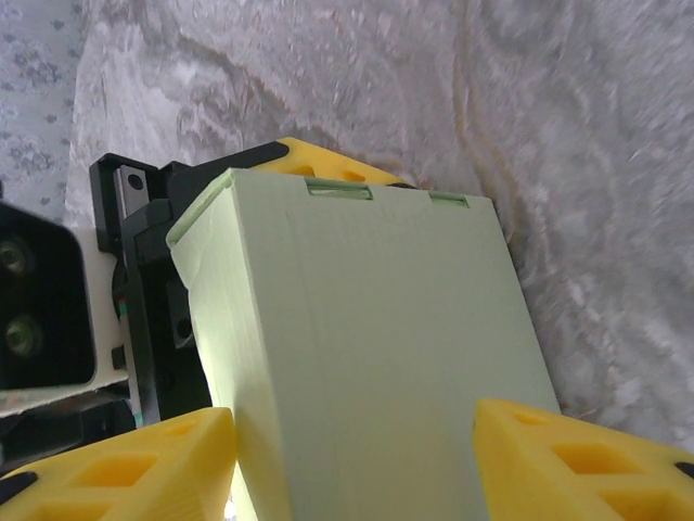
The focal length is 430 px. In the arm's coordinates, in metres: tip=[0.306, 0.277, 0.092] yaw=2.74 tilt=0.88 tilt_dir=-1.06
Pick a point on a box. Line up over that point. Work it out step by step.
Box: at (369, 347)
Spot straight below the gripper: (353, 421)
Error right in the picture ≈ 0.002 m
Error up in the picture ≈ 0.016 m
Picture right, in the arm's axes = (cos(yaw), sin(yaw)) = (cos(2.74), sin(2.74)) = (-0.920, 0.391)
Picture up, in the arm's axes = (-sin(yaw), cos(yaw)) = (-0.391, -0.920)
Move = error right * picture right + error up * picture up = 0.002 * (-0.920, 0.391) + 0.016 * (-0.391, -0.920) = (-0.008, -0.014) m
Target = tip + move = (0.306, 0.277) + (-0.008, -0.014) = (0.298, 0.263) m
Distance to move = sqrt((-0.008)^2 + (-0.014)^2) = 0.016 m
Lined up before moving (within 0.02 m)? 0.016 < 0.02, so yes
